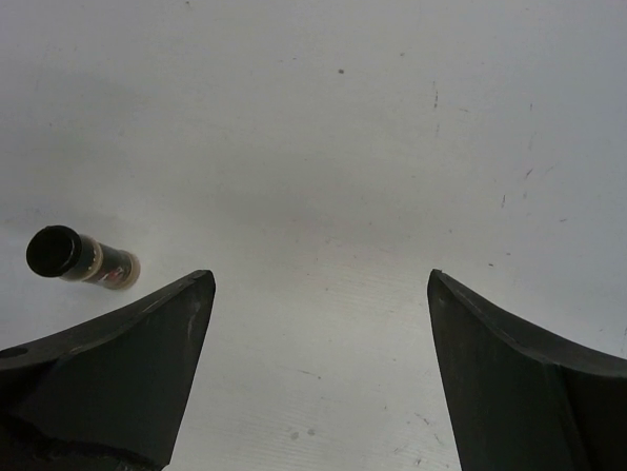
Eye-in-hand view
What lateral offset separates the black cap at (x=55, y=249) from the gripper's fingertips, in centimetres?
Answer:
About 20.9 cm left.
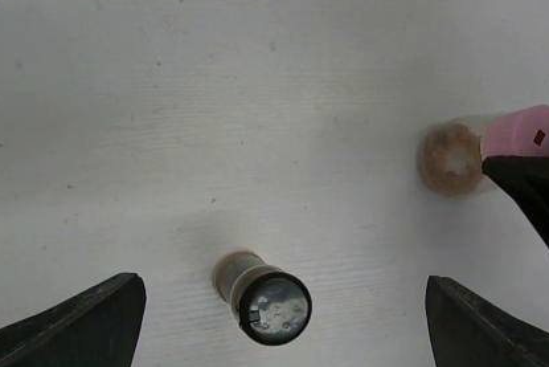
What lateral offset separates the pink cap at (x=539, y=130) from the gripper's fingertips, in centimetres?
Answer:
About 15.3 cm right.
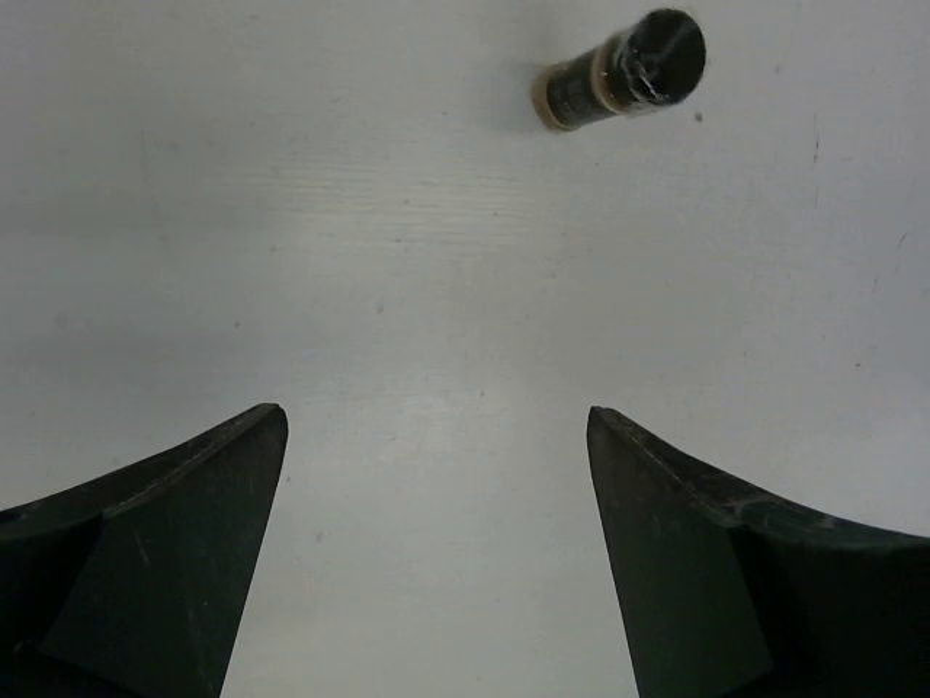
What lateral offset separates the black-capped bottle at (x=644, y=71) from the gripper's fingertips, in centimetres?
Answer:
About 8.9 cm right.
